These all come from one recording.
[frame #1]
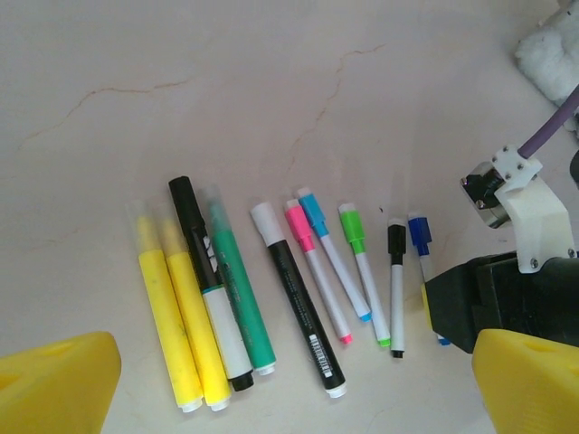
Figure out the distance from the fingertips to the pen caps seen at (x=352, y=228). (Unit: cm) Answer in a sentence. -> The Euclidean distance from the gripper fingertips to the pen caps seen at (x=352, y=228) is 20.1 centimeters.
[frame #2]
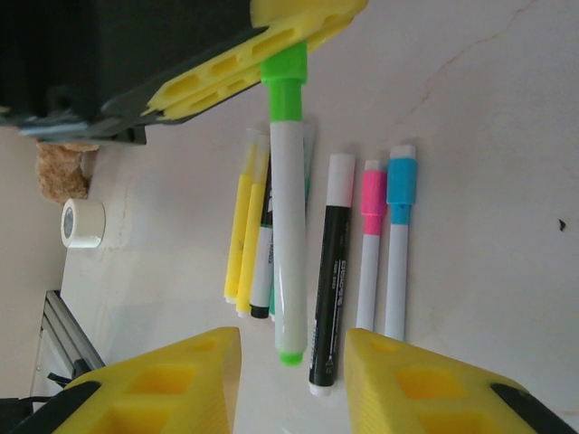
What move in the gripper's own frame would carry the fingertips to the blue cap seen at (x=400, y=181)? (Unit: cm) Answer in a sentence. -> The hand-frame displacement from the fingertips to the blue cap seen at (x=400, y=181) is 5.6 centimeters to the right, 0.6 centimeters up and 10.5 centimeters forward.
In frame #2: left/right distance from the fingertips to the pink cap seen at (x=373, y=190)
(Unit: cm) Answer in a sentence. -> The lateral offset of the pink cap seen at (x=373, y=190) from the gripper fingertips is 4.4 centimeters to the right.
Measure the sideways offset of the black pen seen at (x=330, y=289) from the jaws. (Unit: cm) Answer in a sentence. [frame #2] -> Laterally, the black pen seen at (x=330, y=289) lies away from the gripper tips by 2.3 centimeters to the right.
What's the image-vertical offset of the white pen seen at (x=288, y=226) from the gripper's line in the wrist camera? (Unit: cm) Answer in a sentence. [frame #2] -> The vertical component of the white pen seen at (x=288, y=226)'s offset from the gripper axis, in the wrist image, is 2.7 centimeters up.
